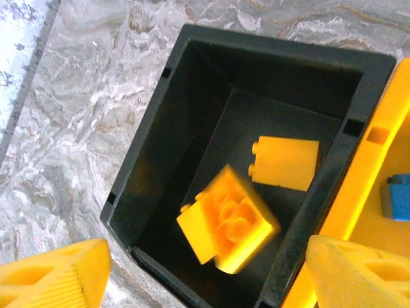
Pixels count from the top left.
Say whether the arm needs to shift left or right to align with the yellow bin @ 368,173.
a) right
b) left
a
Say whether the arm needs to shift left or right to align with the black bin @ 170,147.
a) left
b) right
a
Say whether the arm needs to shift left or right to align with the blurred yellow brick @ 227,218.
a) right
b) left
a
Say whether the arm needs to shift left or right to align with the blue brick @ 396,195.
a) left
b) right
b
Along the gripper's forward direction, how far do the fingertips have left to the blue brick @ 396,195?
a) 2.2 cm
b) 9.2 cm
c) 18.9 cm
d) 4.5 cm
d
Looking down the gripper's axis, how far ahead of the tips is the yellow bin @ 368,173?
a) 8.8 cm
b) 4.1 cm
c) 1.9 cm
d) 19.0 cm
c
